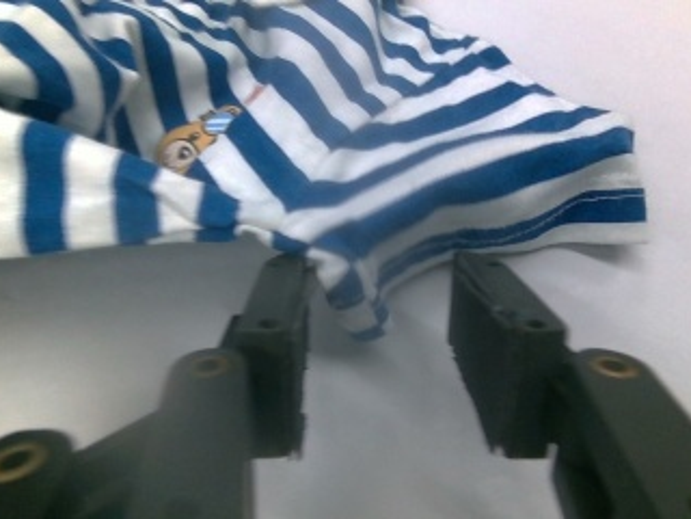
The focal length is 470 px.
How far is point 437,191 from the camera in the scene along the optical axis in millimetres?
103

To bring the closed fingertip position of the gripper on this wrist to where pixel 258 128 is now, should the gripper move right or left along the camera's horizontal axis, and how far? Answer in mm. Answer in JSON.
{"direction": "left", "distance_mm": 31}

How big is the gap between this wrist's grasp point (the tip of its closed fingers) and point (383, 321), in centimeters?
1.0

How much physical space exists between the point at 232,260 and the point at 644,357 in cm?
11.5

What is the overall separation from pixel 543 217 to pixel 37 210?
0.384 feet

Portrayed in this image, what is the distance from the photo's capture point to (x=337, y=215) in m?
0.10

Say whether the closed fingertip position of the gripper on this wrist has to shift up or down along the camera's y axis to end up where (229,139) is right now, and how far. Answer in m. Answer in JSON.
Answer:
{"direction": "up", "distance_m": 0.038}

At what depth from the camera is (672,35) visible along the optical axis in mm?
186

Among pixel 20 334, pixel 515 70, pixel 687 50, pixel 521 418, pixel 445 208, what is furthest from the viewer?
pixel 687 50

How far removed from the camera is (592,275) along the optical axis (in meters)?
0.13

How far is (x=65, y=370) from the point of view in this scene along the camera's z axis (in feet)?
0.40

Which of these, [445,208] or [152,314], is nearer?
[445,208]

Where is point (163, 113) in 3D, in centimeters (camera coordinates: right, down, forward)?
(-5.2, -4.2, 13.3)

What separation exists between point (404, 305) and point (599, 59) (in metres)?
0.13

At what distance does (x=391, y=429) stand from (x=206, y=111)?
4.08 inches

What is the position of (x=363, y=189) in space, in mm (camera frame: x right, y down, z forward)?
(4, -15, 103)

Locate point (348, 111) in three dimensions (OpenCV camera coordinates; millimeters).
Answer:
(1, -43, 135)

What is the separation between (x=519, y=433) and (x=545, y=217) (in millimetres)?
68

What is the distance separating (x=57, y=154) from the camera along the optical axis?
9.3 centimetres

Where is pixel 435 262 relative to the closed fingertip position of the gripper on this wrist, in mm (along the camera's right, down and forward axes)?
(15, -6, 6)

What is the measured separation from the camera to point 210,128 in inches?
5.13

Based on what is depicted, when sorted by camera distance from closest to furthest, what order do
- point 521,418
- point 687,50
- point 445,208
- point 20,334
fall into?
point 521,418 < point 445,208 < point 20,334 < point 687,50

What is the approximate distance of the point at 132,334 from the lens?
0.13 meters

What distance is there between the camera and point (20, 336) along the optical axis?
12.7 cm

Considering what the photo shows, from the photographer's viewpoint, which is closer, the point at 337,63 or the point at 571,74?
the point at 337,63

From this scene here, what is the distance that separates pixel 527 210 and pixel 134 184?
0.300 ft

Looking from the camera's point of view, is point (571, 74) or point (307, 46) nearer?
point (307, 46)
